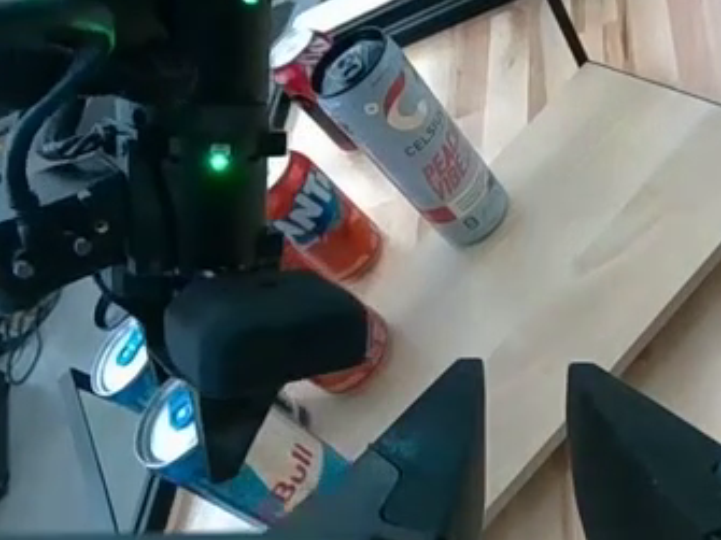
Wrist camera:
With the gripper held still, toward which side of the image should the tall can at x=377, y=100 be moved to come in line with it?
A) right
B) left

A) right

From the camera's view, does the gripper sit left or right of the blue-tab can at x=295, y=467?
A) right
B) left

A) right

vertically in the picture, does the tall can at x=377, y=100 go down or up to reach the blue-tab can at x=295, y=467?
A) up
B) down

B) down

